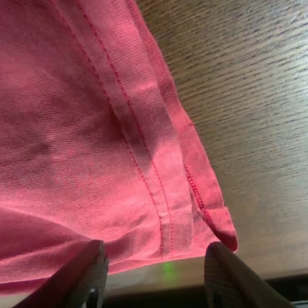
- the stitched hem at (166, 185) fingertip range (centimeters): 4
